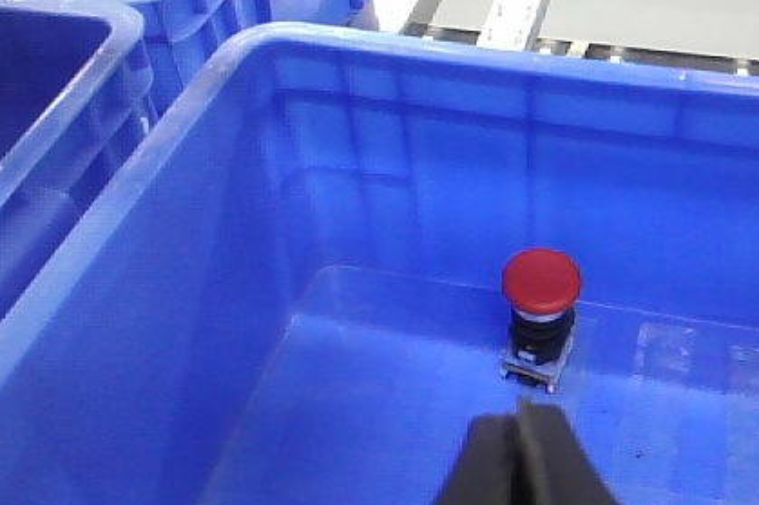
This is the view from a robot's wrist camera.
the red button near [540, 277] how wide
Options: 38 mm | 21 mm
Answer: 38 mm
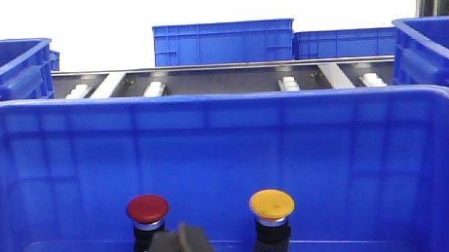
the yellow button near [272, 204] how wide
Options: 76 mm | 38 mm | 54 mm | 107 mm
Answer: 38 mm
